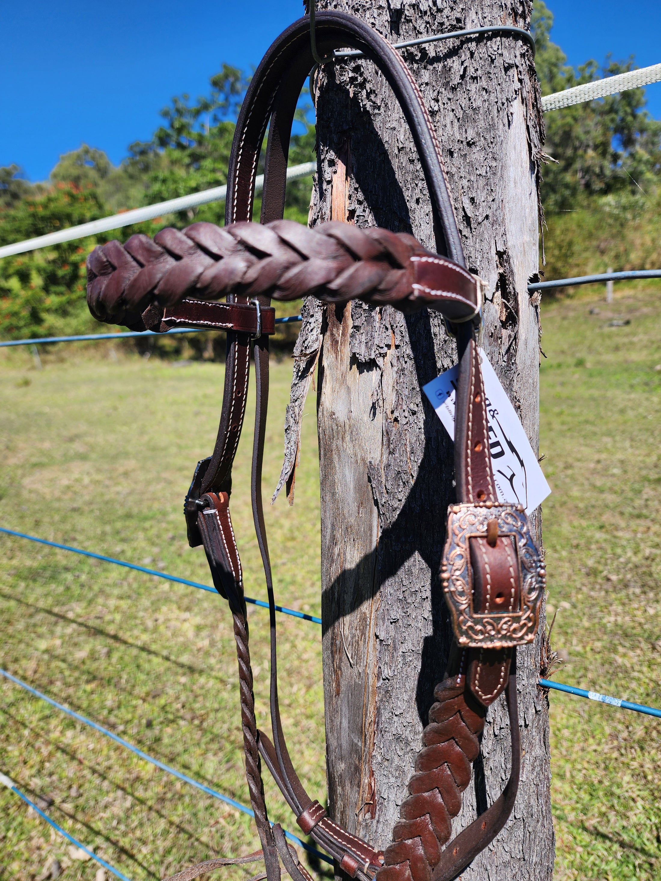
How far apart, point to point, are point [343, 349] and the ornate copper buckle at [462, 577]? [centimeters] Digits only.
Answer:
17.4
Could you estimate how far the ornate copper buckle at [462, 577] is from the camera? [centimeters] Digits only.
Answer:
31.1
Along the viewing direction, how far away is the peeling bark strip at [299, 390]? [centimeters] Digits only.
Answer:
46.8
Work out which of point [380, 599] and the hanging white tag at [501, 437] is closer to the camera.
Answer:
hanging white tag at [501, 437]
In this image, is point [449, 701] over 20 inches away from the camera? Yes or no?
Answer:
no
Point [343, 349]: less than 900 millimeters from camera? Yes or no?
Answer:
yes
